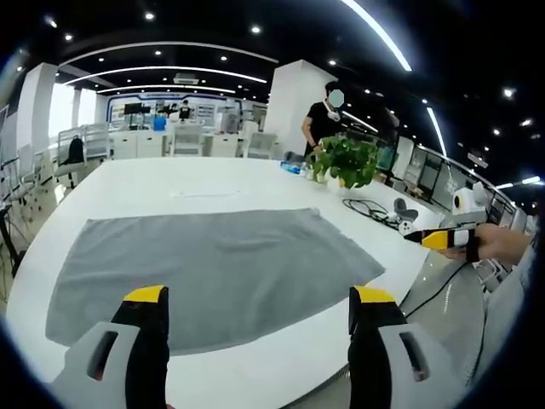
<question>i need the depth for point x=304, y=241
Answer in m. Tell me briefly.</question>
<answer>About 0.438 metres.</answer>
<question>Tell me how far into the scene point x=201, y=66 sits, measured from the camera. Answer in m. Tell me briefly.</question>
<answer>Looks like 3.762 metres.</answer>
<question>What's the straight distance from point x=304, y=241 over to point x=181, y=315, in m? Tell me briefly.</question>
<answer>It comes to 0.326 metres.</answer>
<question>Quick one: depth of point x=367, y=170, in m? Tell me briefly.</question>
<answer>Estimated at 0.747 metres.</answer>
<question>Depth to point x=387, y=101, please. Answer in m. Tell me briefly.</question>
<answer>The camera is 3.440 metres from point x=387, y=101.</answer>
